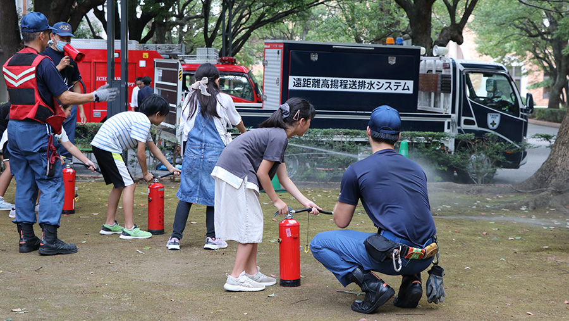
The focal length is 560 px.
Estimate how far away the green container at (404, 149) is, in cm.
985.9
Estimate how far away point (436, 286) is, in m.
3.793
